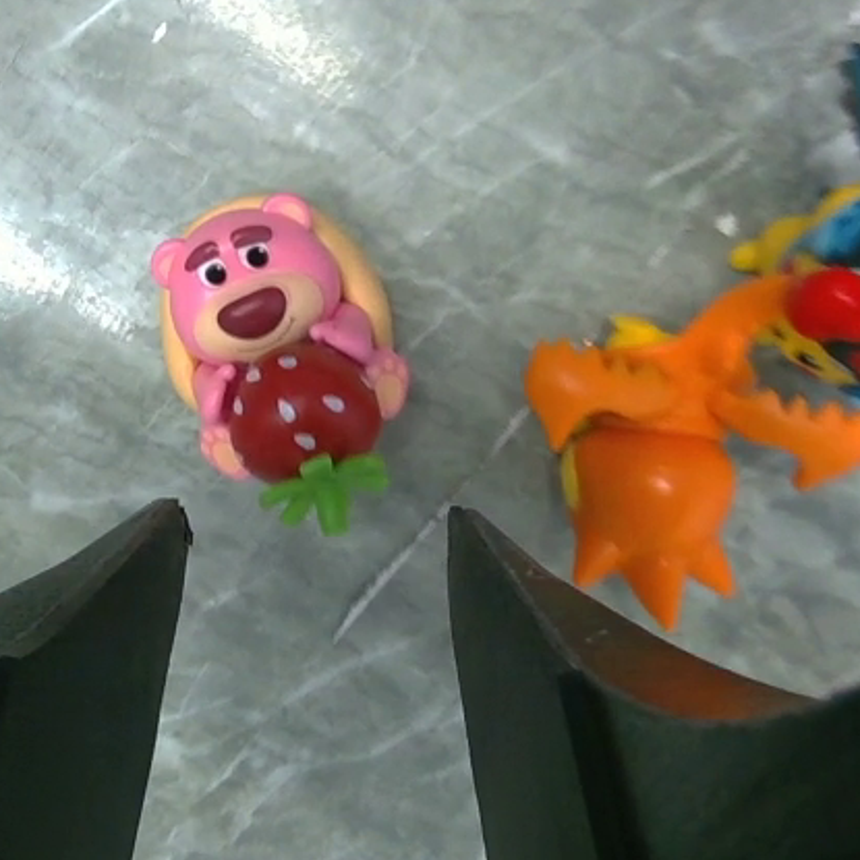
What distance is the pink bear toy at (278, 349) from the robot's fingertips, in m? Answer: 0.036 m away.
